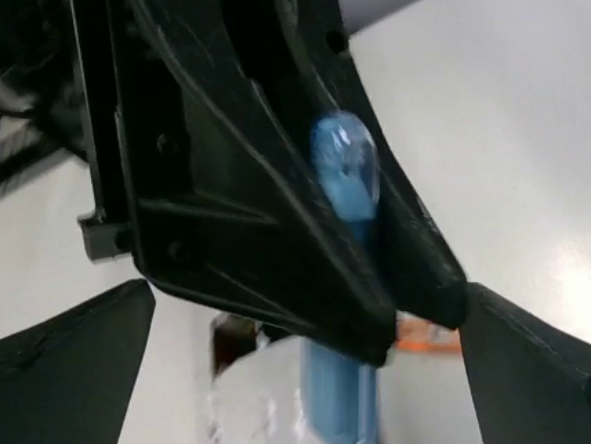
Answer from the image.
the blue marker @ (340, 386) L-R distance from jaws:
1 centimeter to the right.
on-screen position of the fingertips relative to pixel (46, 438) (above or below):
Above.
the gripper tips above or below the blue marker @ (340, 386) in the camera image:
Above.
